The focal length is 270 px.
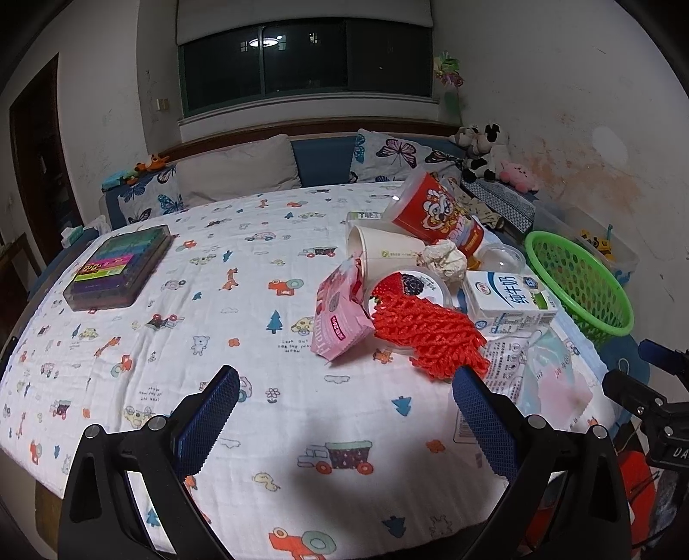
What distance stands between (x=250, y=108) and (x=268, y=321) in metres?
1.947

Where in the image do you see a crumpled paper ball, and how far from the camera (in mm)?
[445,260], 263 mm

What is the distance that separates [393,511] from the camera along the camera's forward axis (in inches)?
5.31

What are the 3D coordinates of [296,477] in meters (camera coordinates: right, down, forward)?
(-0.035, 0.134, 0.158)

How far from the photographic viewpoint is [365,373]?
22.9 cm

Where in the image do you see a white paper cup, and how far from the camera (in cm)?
[383,250], 28.3 cm

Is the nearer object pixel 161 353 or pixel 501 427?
pixel 501 427

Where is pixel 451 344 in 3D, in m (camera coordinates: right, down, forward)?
(0.077, 0.037, 0.177)

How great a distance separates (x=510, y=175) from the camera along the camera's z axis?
1023mm

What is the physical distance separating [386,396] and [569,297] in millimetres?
291

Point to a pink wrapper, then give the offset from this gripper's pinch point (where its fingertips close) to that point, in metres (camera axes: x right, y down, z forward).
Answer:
(338, 316), offset (-0.004, -0.015, 0.089)

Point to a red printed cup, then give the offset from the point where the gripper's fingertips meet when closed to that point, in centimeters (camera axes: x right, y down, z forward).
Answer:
(435, 215), offset (10.2, -12.1, 14.2)

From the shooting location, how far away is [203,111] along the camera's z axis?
4.931 feet

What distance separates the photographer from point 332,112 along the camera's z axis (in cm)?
163.1

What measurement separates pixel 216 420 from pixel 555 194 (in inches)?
55.39

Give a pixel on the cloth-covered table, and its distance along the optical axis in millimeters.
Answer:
(215, 344), 255 millimeters

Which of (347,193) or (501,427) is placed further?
(347,193)

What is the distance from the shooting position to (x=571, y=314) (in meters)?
0.266

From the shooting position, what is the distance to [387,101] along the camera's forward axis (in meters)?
1.624

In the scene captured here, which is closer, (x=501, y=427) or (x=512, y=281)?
(x=501, y=427)

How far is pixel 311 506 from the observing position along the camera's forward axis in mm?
140

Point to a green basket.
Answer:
(577, 284)

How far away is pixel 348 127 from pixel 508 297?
1536mm
